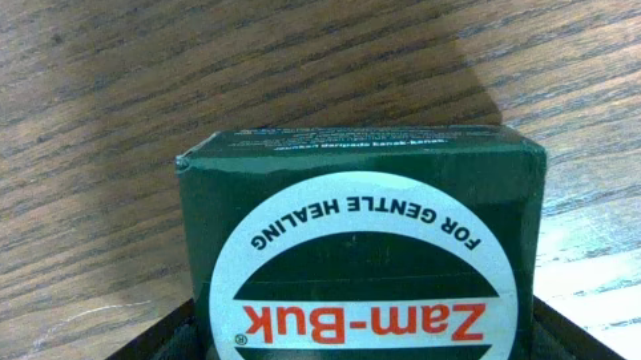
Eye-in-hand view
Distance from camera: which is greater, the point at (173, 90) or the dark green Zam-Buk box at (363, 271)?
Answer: the point at (173, 90)
